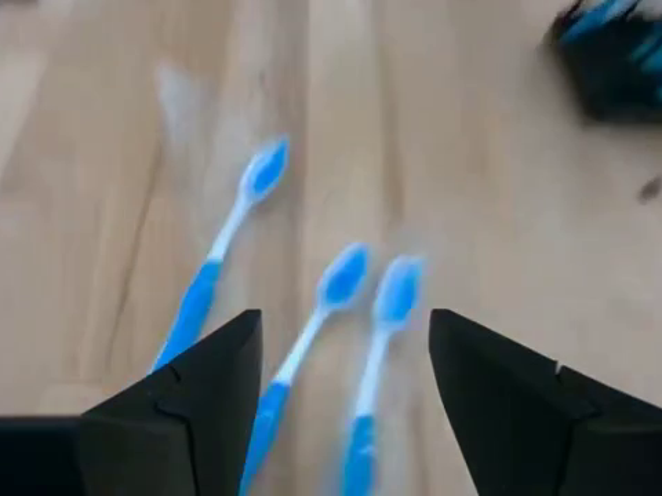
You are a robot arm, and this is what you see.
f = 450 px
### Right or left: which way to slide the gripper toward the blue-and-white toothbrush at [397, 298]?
Right.

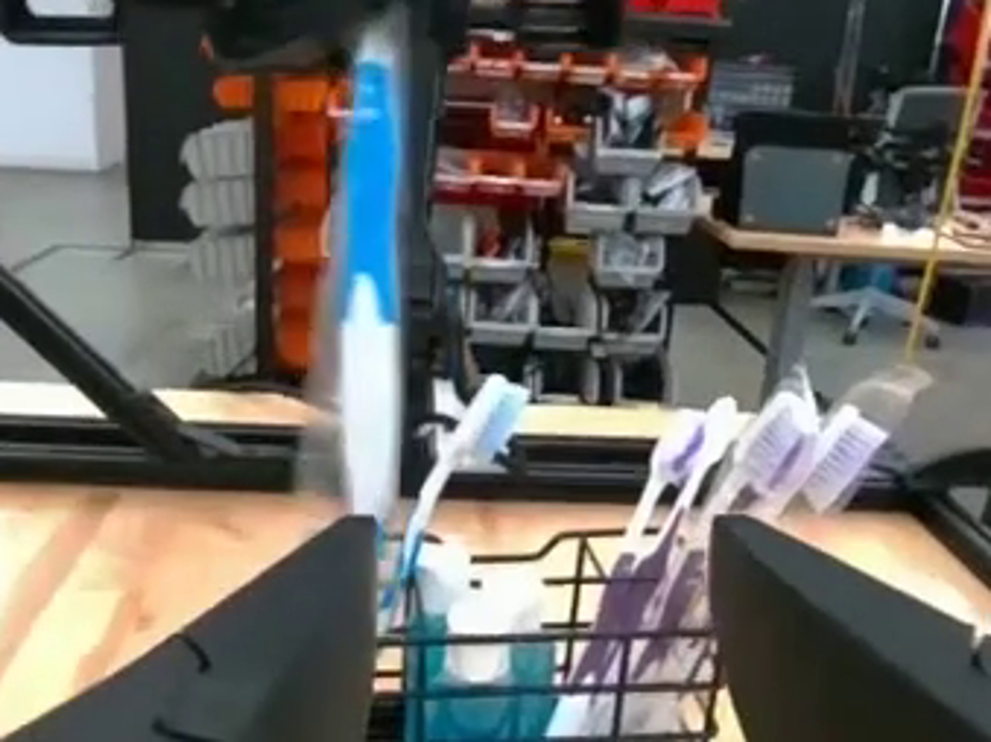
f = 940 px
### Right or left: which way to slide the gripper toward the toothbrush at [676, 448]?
Right.

